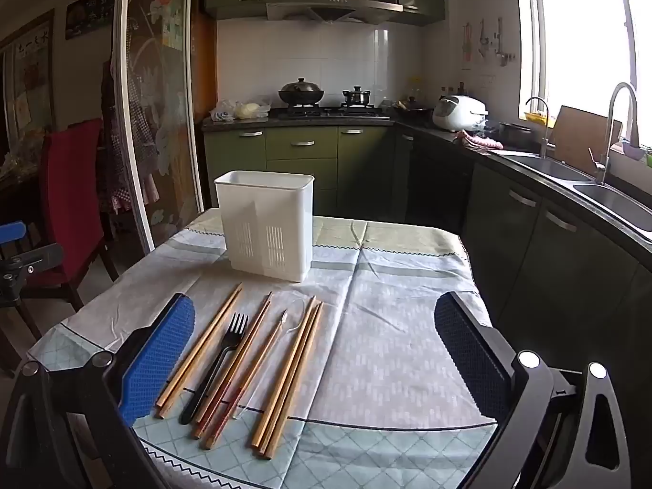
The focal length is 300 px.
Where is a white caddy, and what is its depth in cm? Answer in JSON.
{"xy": [267, 224], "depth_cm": 42.1}
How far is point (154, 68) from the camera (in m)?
1.007
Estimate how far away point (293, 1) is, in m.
1.534
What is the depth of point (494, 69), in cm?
141.3
